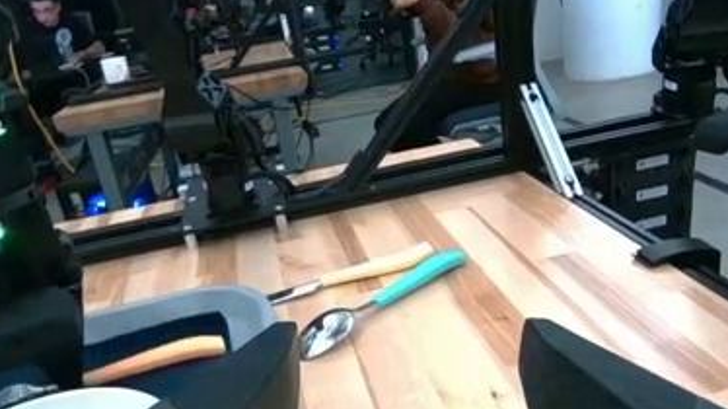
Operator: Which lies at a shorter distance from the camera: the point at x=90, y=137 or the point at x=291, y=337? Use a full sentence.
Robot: Between the point at x=291, y=337 and the point at x=90, y=137, the nearer to the camera turns out to be the point at x=291, y=337.
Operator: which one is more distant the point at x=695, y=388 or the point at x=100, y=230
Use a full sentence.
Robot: When the point at x=695, y=388 and the point at x=100, y=230 are compared by camera distance, the farther is the point at x=100, y=230.
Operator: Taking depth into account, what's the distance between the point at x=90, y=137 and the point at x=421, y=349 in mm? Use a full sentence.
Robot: The actual distance between the point at x=90, y=137 and the point at x=421, y=349 is close to 1814 mm.
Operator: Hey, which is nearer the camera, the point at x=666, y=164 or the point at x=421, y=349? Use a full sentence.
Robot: Checking the point at x=666, y=164 against the point at x=421, y=349, the one with less depth is the point at x=421, y=349.
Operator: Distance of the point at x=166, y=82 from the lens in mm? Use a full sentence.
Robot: The distance from the camera to the point at x=166, y=82 comes out to 647 mm.
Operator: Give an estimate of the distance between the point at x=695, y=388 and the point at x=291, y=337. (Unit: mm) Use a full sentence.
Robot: The distance of the point at x=695, y=388 from the point at x=291, y=337 is about 369 mm.
